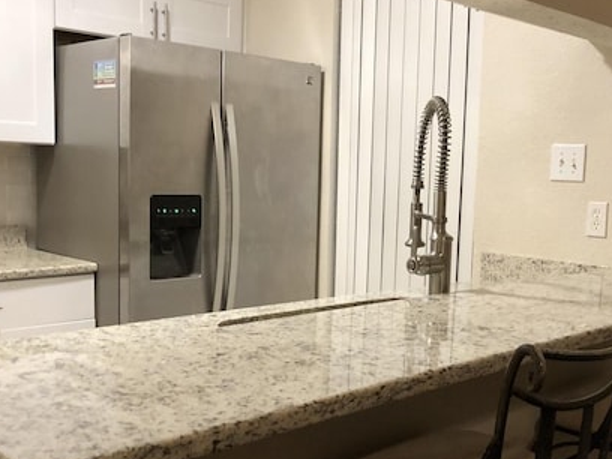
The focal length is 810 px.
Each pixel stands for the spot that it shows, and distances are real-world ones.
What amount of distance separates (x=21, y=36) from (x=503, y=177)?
1868 mm

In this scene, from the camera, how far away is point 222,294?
3.30 meters

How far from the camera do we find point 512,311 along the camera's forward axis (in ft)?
5.39

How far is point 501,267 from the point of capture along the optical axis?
2756 millimetres

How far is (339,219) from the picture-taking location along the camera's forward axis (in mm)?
3656

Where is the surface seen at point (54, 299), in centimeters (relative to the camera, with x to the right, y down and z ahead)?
(-93, 26, 307)

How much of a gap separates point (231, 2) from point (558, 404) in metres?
3.14

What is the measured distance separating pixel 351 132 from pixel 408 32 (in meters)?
0.51

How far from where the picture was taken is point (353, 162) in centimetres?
359

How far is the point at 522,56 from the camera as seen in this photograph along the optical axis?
270 centimetres

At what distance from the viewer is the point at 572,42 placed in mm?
2578

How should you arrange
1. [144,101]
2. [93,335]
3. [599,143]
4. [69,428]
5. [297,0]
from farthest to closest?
[297,0], [144,101], [599,143], [93,335], [69,428]

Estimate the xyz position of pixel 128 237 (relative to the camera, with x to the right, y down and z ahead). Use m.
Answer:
(-0.64, 0.03, 3.02)

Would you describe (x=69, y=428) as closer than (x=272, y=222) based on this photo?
Yes

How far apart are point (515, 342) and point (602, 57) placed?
1.51 metres

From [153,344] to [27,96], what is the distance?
7.21 ft

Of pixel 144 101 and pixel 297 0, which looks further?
pixel 297 0

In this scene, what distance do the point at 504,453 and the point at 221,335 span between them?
1.87 ft

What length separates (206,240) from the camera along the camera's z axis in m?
3.26

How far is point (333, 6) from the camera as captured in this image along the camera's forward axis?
3.62 meters

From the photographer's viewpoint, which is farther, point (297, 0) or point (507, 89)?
point (297, 0)

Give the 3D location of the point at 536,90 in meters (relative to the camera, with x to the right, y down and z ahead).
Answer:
(0.76, -0.46, 2.66)

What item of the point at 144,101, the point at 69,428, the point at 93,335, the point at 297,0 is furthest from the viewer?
the point at 297,0
